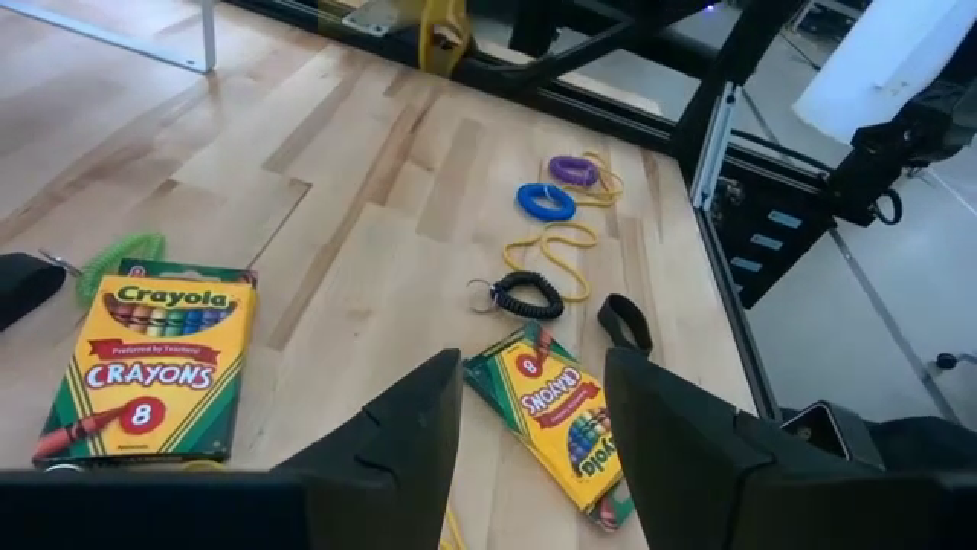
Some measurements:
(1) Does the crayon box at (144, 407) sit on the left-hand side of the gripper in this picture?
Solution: Yes
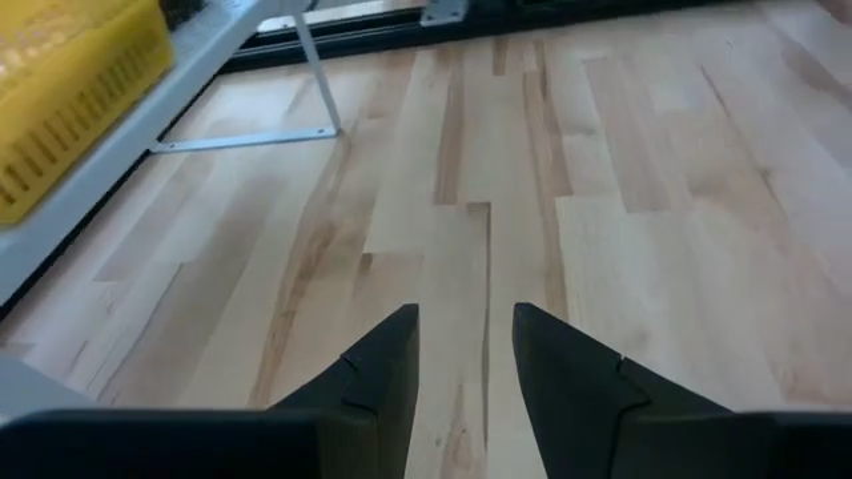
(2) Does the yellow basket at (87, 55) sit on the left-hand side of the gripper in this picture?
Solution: Yes
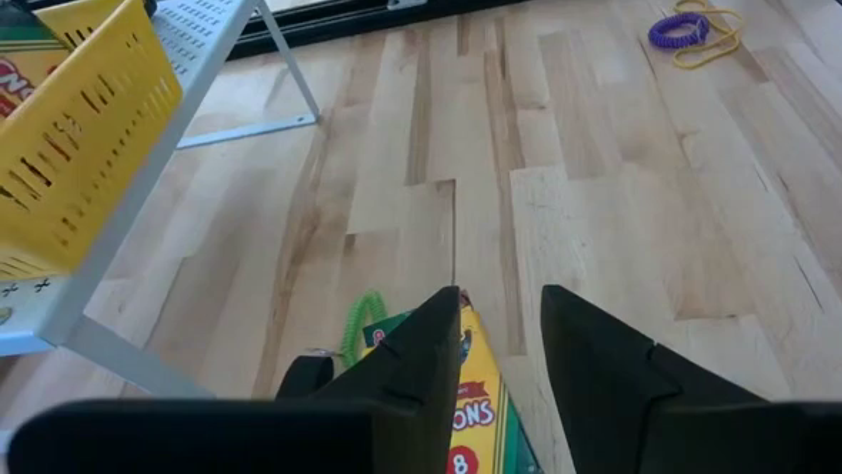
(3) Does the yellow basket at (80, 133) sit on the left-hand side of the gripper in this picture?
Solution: Yes
